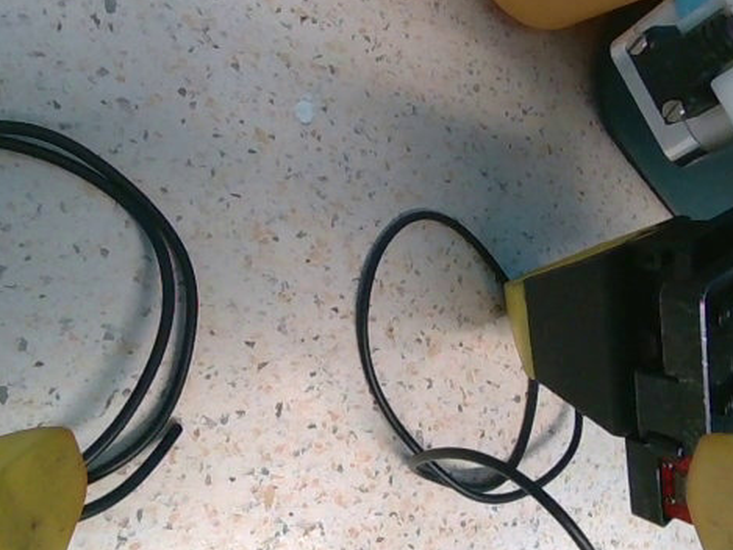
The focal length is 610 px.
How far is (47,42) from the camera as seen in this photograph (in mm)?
154

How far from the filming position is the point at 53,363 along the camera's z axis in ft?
0.49

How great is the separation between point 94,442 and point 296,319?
65 millimetres

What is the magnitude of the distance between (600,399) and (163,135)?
5.88 inches

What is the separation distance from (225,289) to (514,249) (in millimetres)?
125

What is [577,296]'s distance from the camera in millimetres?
182

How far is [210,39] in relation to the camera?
179 millimetres

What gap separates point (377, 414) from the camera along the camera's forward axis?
0.20 m

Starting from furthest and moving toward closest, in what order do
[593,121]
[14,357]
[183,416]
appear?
1. [593,121]
2. [183,416]
3. [14,357]

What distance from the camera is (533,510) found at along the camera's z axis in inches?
9.54

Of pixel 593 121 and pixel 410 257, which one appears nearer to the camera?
pixel 410 257

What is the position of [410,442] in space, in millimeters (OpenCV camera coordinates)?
(15, 56, 208)

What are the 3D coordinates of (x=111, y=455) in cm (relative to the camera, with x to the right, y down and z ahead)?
(-6.4, 4.5, 15.6)

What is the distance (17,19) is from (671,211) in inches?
11.94

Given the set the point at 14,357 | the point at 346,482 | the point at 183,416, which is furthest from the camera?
the point at 346,482

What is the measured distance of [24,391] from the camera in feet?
0.48

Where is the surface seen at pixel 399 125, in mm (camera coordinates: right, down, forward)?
(12, -54, 218)

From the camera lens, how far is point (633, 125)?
27.6 cm

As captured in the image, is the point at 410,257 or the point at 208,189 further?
the point at 410,257

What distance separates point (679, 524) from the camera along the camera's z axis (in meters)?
0.30

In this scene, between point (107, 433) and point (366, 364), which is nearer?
point (107, 433)

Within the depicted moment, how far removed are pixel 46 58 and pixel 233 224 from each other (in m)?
0.07
